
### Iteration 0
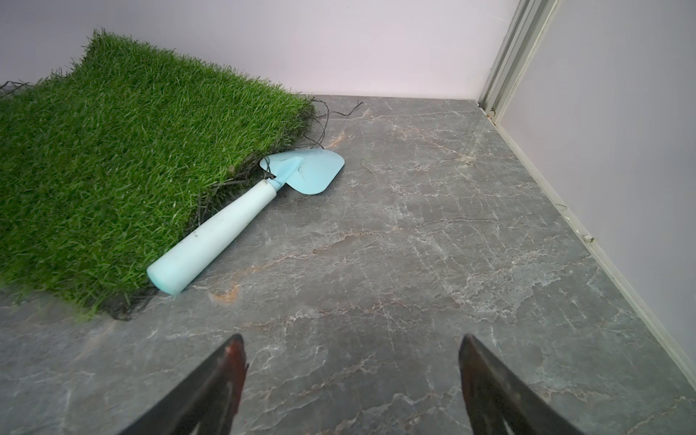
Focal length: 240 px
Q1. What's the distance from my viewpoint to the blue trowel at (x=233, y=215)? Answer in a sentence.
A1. From the look of it, the blue trowel at (x=233, y=215) is 19.2 centimetres from the camera.

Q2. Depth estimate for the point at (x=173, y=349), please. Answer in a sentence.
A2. The distance from the camera to the point at (x=173, y=349) is 15.4 centimetres.

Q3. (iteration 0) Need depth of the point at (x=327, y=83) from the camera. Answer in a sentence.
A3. Seen from the camera, the point at (x=327, y=83) lies at a depth of 40.3 centimetres.


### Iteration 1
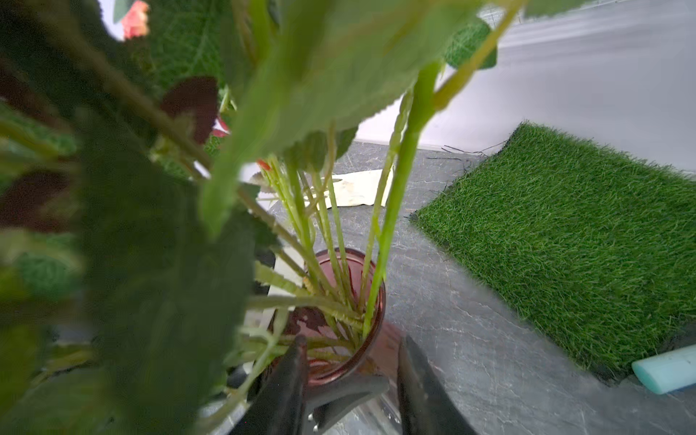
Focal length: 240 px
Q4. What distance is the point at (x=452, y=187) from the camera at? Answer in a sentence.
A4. The z-distance from the camera to the point at (x=452, y=187) is 48.8 centimetres.

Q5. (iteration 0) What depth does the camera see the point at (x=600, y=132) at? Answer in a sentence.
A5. The point at (x=600, y=132) sits 27.4 centimetres from the camera.

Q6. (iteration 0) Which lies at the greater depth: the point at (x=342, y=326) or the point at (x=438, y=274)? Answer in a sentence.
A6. Comparing the point at (x=438, y=274) and the point at (x=342, y=326), the more distant object is the point at (x=438, y=274).


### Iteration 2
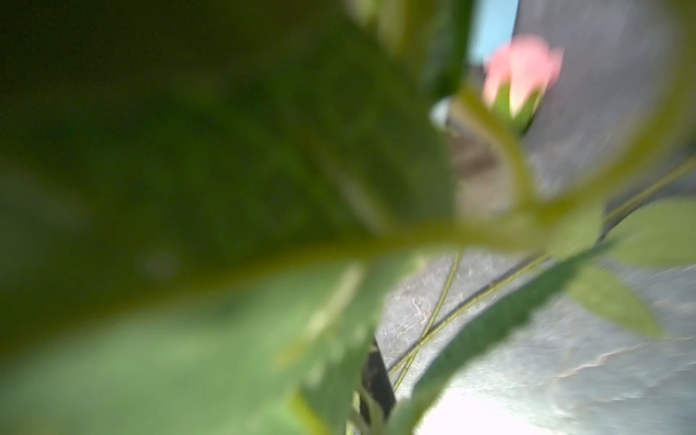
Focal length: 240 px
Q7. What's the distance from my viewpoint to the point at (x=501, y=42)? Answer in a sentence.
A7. Along the camera's viewing axis, the point at (x=501, y=42) is 22.5 centimetres out.

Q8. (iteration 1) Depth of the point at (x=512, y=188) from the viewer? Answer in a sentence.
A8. The point at (x=512, y=188) sits 42.2 centimetres from the camera.

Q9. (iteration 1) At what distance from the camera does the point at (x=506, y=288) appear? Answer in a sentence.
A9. In camera coordinates, the point at (x=506, y=288) has a depth of 33.4 centimetres.

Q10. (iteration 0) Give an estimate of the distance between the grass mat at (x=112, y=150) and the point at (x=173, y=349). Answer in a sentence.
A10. Taking depth into account, the grass mat at (x=112, y=150) and the point at (x=173, y=349) are 18.1 centimetres apart.

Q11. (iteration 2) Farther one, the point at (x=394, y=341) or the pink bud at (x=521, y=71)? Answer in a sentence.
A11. Given the point at (x=394, y=341) and the pink bud at (x=521, y=71), the farther one from the lens is the point at (x=394, y=341).

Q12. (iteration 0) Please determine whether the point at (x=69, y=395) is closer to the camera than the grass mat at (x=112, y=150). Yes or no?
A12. yes

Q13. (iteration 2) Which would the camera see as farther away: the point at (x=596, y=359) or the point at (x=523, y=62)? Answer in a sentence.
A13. For the point at (x=596, y=359) versus the point at (x=523, y=62), the deeper object is the point at (x=523, y=62).

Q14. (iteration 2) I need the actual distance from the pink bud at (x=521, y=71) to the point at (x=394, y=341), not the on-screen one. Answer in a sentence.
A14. The 3D distance between the pink bud at (x=521, y=71) and the point at (x=394, y=341) comes to 26.8 centimetres.

